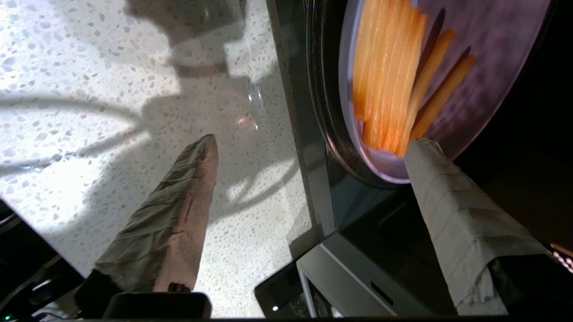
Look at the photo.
In the real scene, the spot at (254, 107) and the spot at (205, 13) are separated by 0.08 m, point to point.
In the real scene, the spot at (279, 274) and the plate near (492, 67) are separated by 0.28 m, point to point.
In the real scene, the spot at (143, 45) and the spot at (131, 77) are separated by 0.02 m, point to point.
In the real scene, the spot at (398, 278) and the spot at (298, 252) are separated by 0.15 m, point to point.
Of the two, the spot at (254, 107) and the spot at (205, 13), the farther is the spot at (254, 107).
The z-distance from the camera to the plate near (492, 67) is 0.23 m.
